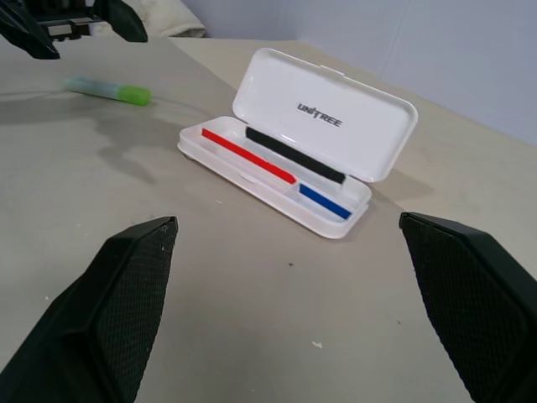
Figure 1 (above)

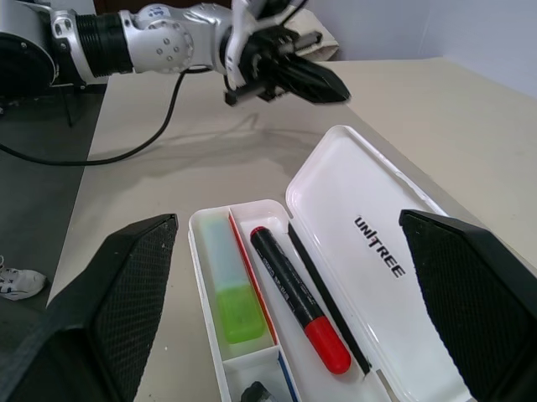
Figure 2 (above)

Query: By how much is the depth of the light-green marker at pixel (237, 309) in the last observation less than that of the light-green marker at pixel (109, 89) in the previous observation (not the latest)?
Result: 0.198 m.
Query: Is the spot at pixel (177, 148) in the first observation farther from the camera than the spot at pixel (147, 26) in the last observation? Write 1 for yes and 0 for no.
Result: 1
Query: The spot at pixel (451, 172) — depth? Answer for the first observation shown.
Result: 0.425 m.
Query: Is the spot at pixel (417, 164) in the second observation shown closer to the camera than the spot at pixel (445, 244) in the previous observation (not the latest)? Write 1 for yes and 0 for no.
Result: 0
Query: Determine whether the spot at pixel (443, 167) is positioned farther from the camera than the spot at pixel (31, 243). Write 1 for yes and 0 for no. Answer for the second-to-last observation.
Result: 1
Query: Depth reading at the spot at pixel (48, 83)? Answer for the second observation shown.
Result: 0.280 m.
